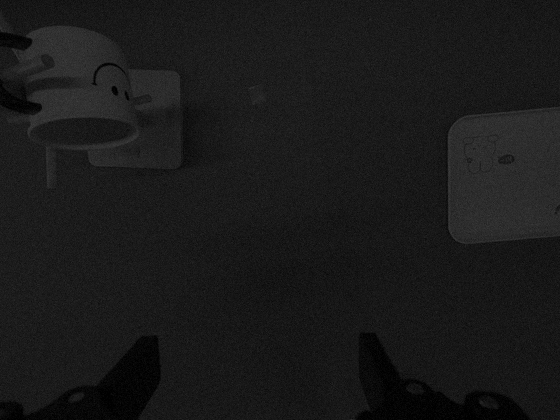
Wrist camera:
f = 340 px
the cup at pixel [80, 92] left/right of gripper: left
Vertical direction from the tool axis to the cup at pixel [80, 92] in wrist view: up
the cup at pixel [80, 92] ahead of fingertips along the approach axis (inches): 5
